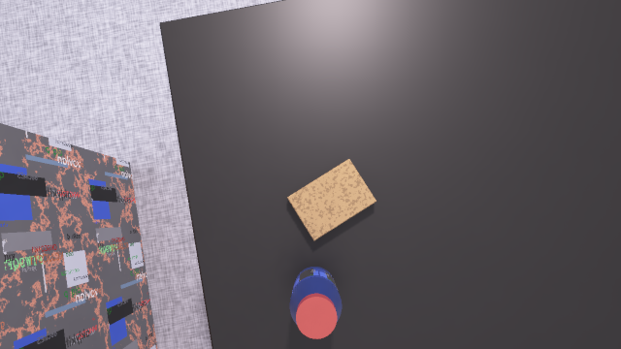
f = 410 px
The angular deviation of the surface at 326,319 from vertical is 90 deg.
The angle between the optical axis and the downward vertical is 6 deg.
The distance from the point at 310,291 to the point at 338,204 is 11.8 cm.
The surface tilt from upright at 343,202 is 90 deg.
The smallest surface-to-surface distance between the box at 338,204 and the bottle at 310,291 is 2.7 cm.
